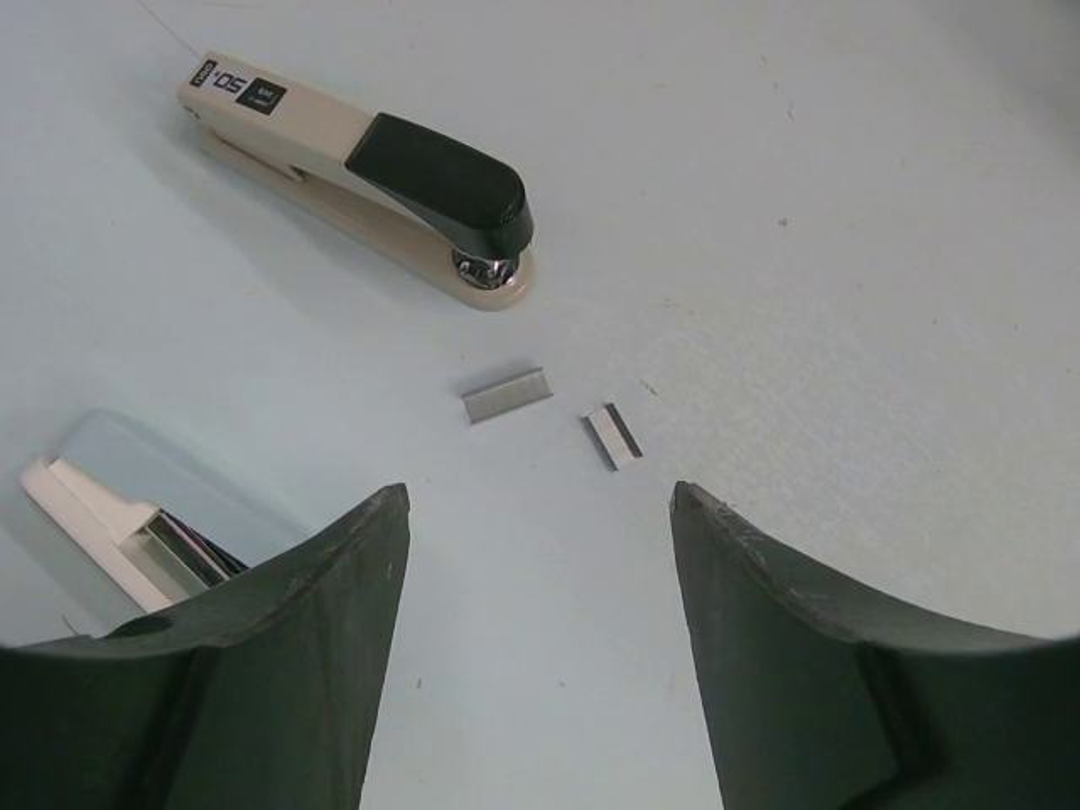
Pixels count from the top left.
the black top cover located at (363,169) grip opening = 3 centimetres
the black top cover located at (363,169) observed depth = 23 centimetres
the black top cover located at (363,169) measured length = 7 centimetres
